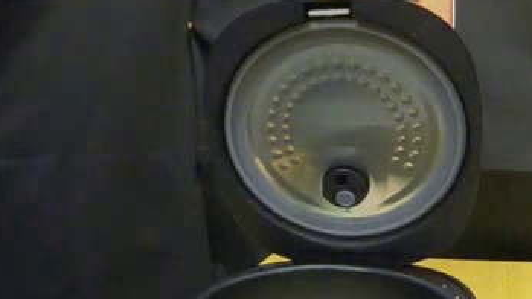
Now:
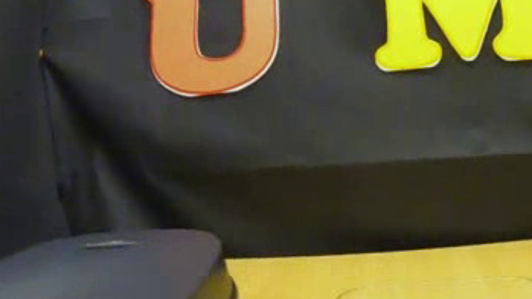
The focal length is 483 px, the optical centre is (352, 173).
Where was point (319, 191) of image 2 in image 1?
[482, 195]
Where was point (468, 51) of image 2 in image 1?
out of view
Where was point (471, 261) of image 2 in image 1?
out of view
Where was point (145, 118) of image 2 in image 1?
hidden
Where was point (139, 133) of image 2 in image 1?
hidden
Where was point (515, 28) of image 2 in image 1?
out of view
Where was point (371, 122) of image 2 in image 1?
out of view
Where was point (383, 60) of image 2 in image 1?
out of view
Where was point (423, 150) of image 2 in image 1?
out of view
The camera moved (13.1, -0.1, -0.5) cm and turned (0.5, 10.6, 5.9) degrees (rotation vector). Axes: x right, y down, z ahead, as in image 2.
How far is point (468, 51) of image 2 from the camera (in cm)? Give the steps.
Match in image 1: out of view, so can't triangulate
Depth by eye ≈ 73.8 cm
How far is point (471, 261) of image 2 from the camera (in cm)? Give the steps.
Match in image 1: out of view, so can't triangulate
Depth by eye ≈ 74.7 cm
